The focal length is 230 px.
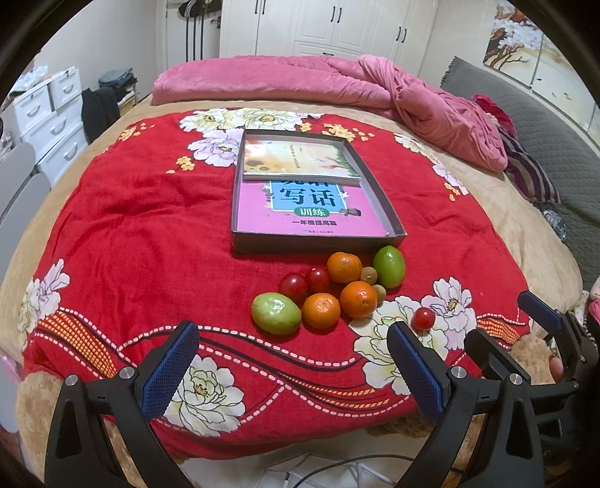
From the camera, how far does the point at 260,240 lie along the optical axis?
0.847ft

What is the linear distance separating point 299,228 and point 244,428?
0.248 metres

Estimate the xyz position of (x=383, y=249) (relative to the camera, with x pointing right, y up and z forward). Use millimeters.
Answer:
(111, 9, 280)

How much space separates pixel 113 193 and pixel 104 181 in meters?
0.056

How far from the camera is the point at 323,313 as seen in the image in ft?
0.740

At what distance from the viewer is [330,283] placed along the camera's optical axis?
264 mm

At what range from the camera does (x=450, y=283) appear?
0.916ft

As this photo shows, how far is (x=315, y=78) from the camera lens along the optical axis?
0.671m

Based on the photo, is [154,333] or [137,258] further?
[137,258]

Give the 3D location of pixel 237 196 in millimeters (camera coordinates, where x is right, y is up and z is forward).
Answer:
(-84, 86, 317)

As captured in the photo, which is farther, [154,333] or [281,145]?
[281,145]

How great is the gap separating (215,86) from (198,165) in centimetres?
50.7

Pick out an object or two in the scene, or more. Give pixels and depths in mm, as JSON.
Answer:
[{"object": "shallow box", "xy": [315, 245], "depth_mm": 274}, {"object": "larger green fruit", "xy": [389, 266], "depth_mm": 267}, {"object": "red blanket", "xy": [131, 233], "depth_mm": 258}]

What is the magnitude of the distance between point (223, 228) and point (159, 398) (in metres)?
0.248

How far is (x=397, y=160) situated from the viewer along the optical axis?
1.556 feet

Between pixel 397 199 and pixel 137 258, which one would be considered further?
pixel 397 199

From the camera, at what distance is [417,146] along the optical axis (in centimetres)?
56.1

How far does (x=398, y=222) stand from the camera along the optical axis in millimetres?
304
